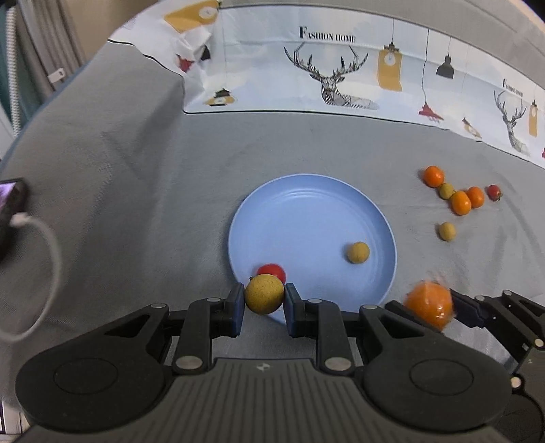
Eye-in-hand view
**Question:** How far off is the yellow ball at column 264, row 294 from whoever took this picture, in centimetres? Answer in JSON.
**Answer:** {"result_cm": 12.9}

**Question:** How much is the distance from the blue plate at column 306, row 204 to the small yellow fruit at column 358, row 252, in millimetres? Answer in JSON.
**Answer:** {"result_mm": 92}

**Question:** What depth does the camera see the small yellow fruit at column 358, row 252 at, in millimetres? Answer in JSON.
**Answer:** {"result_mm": 277}

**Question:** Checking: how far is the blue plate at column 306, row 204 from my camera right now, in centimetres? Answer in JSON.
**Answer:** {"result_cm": 32.3}

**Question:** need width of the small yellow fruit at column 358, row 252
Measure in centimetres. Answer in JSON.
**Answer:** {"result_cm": 3.0}

